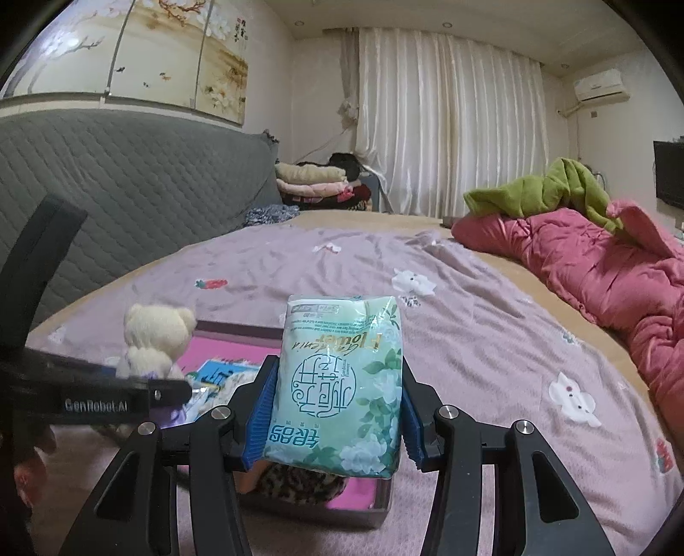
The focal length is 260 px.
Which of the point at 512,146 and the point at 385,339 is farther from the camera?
the point at 512,146

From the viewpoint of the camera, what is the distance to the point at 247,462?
6.1 cm

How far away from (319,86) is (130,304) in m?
2.911

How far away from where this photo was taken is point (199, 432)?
62mm

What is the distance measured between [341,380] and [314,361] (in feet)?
0.044

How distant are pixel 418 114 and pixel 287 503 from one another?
2.947m

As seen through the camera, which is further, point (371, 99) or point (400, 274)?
point (371, 99)

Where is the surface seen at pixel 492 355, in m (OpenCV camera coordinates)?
(0.209, 0.084, 0.306)

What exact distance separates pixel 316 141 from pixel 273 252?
231.6 centimetres

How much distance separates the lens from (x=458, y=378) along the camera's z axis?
0.273 metres

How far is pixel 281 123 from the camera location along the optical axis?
2163 mm

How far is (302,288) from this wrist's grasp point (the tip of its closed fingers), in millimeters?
391

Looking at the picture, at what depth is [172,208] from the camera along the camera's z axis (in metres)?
0.805

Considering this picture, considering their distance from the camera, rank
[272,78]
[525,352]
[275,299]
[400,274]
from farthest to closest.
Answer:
[272,78]
[400,274]
[275,299]
[525,352]

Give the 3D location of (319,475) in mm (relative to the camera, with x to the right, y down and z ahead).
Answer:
(-11, 109, 131)

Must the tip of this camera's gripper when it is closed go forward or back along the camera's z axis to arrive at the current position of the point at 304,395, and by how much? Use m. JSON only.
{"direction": "back", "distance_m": 0.038}

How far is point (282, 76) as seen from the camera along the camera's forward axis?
78.21 inches

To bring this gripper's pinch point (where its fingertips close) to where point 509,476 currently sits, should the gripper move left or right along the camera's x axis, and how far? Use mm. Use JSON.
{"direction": "right", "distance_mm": 48}

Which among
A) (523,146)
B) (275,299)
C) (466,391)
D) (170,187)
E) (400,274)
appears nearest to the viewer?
(466,391)

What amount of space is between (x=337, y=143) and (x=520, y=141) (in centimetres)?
206.5

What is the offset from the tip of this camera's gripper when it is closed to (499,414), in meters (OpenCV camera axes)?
(0.168, 0.090, 0.086)

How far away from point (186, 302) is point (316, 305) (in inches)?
17.19

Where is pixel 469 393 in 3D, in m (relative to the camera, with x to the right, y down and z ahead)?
(0.144, 0.110, 0.249)

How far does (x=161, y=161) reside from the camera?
71.9cm

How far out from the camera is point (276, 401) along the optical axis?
9.2 centimetres

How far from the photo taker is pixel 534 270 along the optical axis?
0.652 metres

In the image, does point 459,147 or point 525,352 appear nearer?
point 525,352
